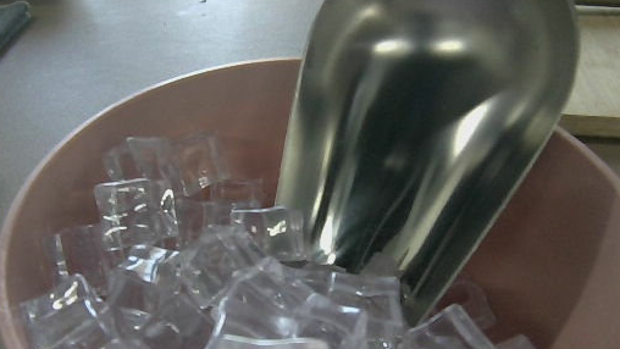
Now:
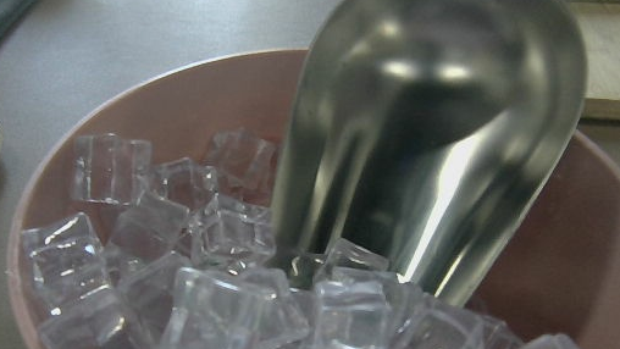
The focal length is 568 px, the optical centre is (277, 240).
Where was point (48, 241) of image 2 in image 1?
moved
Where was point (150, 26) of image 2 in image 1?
[144, 45]
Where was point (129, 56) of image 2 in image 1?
[121, 77]
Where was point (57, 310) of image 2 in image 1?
moved
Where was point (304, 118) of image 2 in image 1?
moved
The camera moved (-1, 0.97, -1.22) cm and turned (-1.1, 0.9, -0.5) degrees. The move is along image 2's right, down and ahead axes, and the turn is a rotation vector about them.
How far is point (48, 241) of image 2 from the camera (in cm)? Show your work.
Match in image 1: it moved, so can't triangulate
Estimated depth ≈ 18.0 cm
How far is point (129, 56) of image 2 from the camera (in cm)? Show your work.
Match in image 1: (121, 77)
Lens distortion: small
Corrected for the turn = (121, 77) rotated by (1.1, -0.9, 0.5) degrees = (112, 63)
Shift in x = 112 - 129 = -17 px
Pixels from centre = 112 - 277 = -165 px
Depth = (focal length · move right - pixels from centre · move ahead) / shift = (568 · (-1) - (-165) · (-1.22)) / (-17) = (-568 - 201.3) / (-17) = -769.3 / (-17) = 45.3 cm
